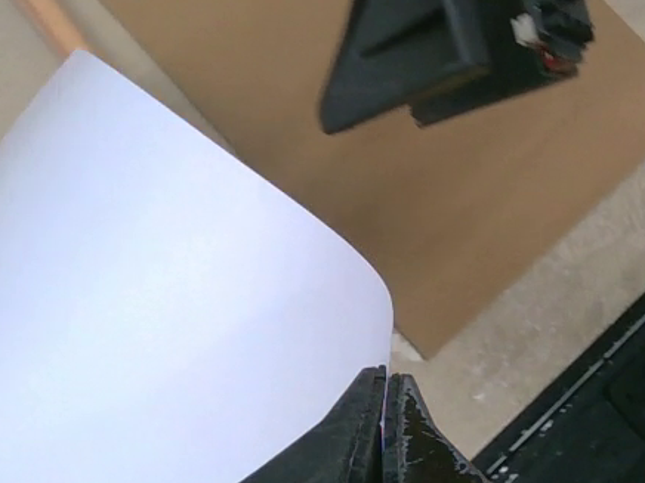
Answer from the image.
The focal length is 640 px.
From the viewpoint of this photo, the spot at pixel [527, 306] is 43.3 centimetres away.
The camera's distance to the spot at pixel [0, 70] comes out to 47.6 centimetres.
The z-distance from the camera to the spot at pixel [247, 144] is 46.2 centimetres.
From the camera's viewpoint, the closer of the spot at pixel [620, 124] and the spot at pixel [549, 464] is the spot at pixel [549, 464].
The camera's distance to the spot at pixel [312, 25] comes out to 48.7 centimetres.
